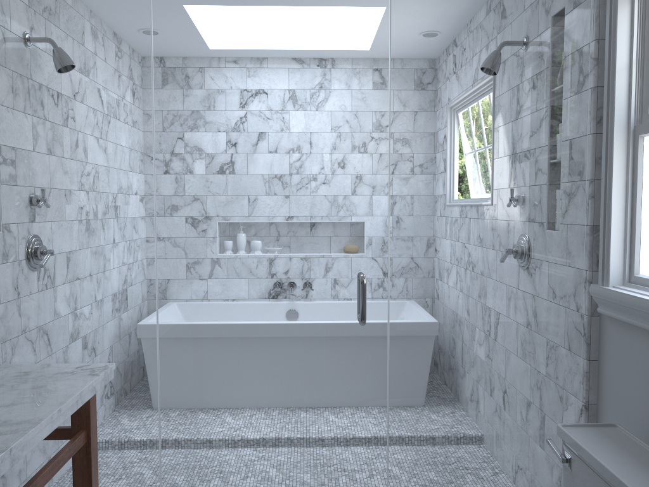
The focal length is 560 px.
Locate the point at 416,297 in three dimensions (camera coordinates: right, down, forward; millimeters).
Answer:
(996, 590, 6114)

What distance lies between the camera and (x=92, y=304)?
5058 mm

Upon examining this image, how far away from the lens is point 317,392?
4947 millimetres

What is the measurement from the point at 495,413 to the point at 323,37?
4.72m

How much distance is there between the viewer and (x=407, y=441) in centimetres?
461

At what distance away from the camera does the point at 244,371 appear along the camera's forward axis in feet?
16.3

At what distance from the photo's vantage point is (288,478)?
4051 mm

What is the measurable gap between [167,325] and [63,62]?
2.70 meters

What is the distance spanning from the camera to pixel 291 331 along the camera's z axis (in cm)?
505

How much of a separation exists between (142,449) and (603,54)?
13.9ft

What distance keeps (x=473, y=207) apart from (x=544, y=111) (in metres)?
1.13

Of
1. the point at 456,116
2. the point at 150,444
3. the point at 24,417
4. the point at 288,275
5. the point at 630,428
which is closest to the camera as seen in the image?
the point at 24,417

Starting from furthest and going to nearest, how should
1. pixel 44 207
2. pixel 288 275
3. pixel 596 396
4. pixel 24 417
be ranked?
pixel 288 275, pixel 44 207, pixel 596 396, pixel 24 417

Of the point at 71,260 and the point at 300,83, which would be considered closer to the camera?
the point at 71,260

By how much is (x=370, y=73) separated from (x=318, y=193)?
69.9 inches

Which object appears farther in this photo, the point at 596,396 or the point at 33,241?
the point at 33,241

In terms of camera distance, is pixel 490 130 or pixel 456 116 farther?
pixel 456 116

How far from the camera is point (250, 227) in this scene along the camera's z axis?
6.27 m

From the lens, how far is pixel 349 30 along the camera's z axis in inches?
273

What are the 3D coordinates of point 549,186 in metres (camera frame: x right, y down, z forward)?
(2.04, -0.52, 5.08)

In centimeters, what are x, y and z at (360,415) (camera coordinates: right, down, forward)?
(31, 148, 484)

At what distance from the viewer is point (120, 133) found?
242 inches

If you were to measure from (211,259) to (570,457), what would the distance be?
15.8ft
